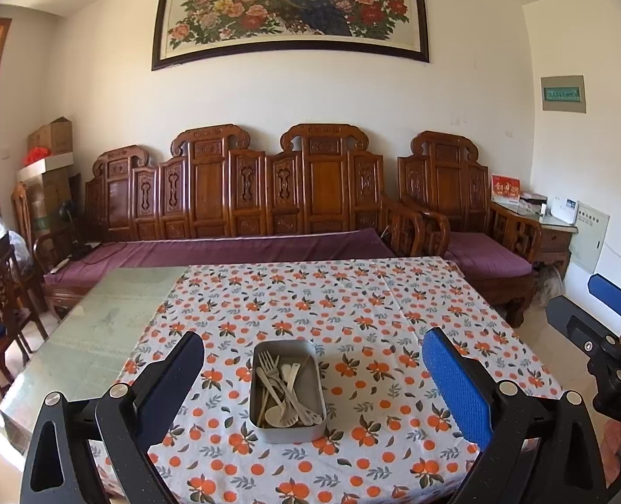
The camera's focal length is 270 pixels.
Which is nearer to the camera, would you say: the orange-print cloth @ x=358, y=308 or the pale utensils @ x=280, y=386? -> pale utensils
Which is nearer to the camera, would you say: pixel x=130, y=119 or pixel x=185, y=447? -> pixel x=185, y=447
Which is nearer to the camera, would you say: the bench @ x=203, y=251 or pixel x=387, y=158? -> bench @ x=203, y=251
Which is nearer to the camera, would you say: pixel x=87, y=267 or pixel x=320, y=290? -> pixel x=320, y=290
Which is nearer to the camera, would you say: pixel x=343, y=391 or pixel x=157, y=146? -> pixel x=343, y=391
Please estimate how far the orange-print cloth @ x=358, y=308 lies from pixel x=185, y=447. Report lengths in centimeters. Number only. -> 54.8
